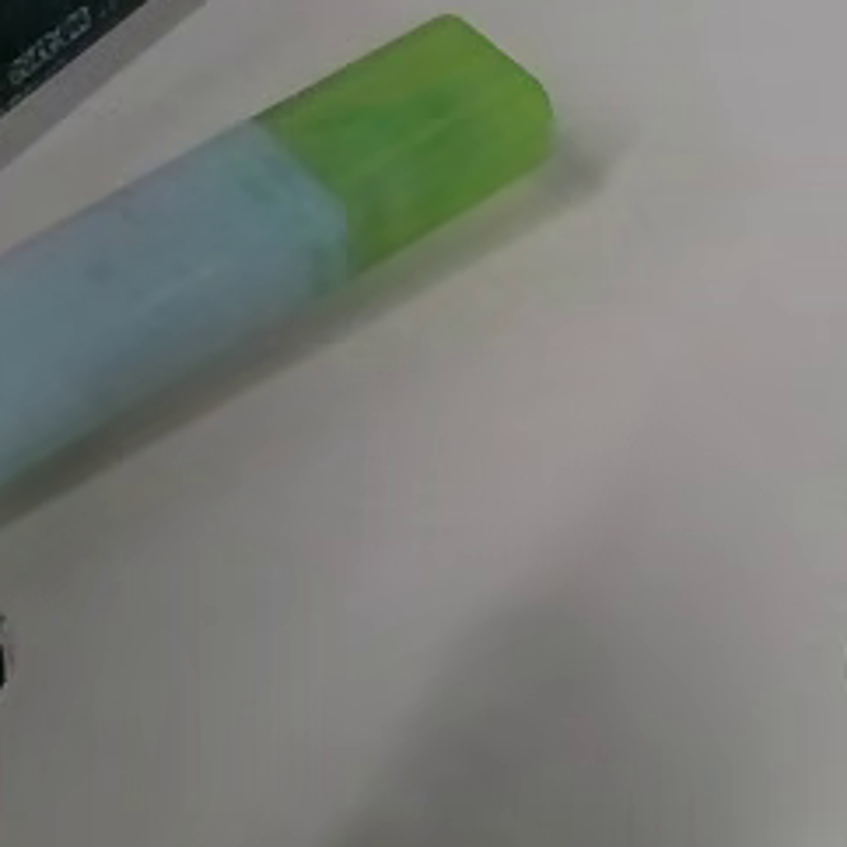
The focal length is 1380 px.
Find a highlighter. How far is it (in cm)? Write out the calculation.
Position in the image: (145, 295)
Edge pixels: (99, 203), (198, 372)
Apparent size = √((198 − 99)² + (372 − 203)²) = 196 px
Physical size ≈ 2.8 cm
Depth = focal length × physical size ÷ apparent size = 1380 × 2.8 ÷ 196 = 19.7 cm
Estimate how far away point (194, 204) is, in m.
0.188
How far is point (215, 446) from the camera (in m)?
0.182
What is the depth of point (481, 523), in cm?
17.3
